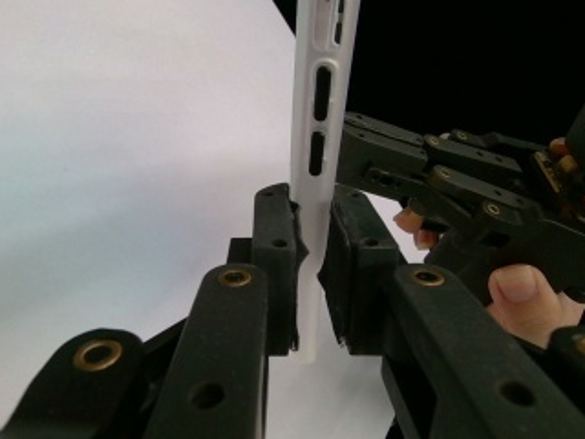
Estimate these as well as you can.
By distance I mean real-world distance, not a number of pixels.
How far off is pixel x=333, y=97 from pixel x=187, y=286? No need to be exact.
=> 7 inches
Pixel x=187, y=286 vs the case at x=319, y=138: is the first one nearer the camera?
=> No
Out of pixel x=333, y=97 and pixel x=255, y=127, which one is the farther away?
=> Pixel x=255, y=127
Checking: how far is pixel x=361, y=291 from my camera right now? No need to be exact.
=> 3 inches
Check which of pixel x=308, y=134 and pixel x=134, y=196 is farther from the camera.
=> Pixel x=134, y=196
